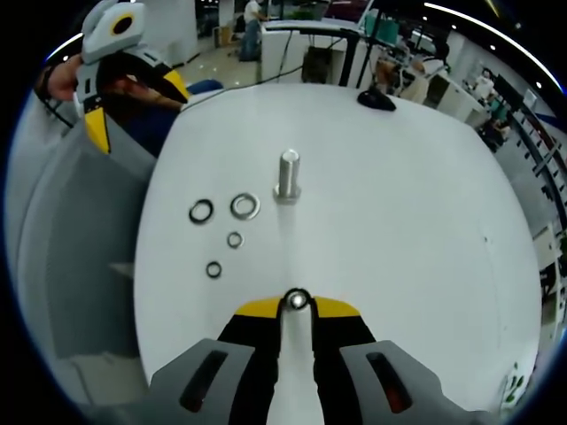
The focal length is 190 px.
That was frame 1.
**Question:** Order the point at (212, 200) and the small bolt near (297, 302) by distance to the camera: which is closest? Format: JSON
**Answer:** {"estimate": "small bolt near (297, 302)"}

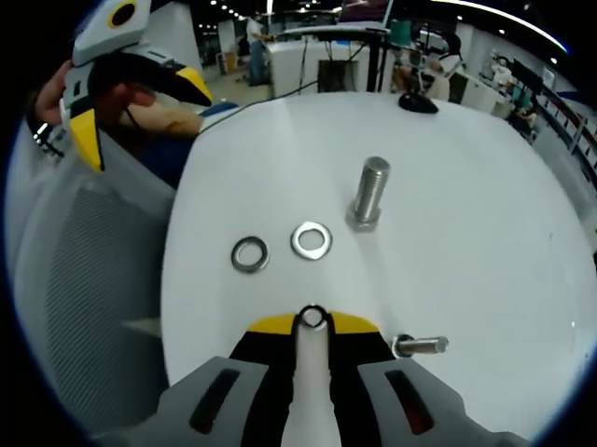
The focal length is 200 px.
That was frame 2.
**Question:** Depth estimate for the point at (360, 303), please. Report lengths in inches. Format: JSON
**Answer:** {"estimate_in": 5.5}

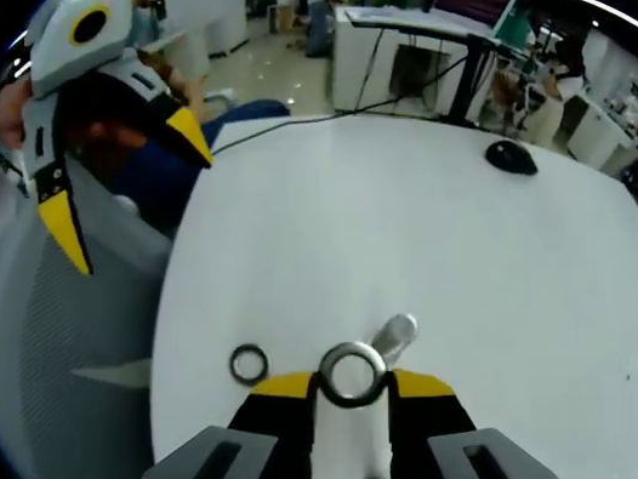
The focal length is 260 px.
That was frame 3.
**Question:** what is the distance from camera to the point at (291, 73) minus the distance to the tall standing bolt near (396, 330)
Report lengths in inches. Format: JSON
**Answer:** {"estimate_in": 94.6}

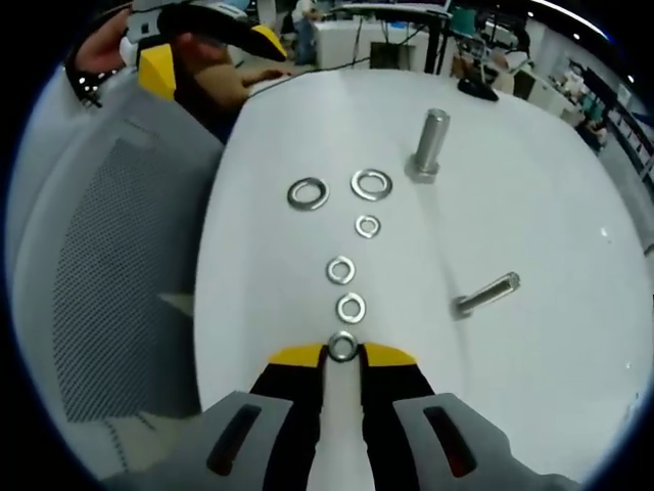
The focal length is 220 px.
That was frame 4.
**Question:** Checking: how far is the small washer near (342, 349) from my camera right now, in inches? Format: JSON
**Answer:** {"estimate_in": 4.8}

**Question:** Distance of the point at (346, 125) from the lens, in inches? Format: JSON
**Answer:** {"estimate_in": 8.9}

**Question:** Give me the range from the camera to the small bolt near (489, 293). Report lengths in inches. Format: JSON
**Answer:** {"estimate_in": 3.5}

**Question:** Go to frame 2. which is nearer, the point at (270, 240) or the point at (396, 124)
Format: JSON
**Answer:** {"estimate": "point at (270, 240)"}

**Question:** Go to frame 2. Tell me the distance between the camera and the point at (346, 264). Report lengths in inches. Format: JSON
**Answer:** {"estimate_in": 6.2}

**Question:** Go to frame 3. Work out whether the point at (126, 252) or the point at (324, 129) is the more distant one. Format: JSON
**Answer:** {"estimate": "point at (324, 129)"}

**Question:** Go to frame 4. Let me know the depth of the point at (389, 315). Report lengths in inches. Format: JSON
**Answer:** {"estimate_in": 5.1}

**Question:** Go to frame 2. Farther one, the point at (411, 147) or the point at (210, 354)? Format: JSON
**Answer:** {"estimate": "point at (411, 147)"}

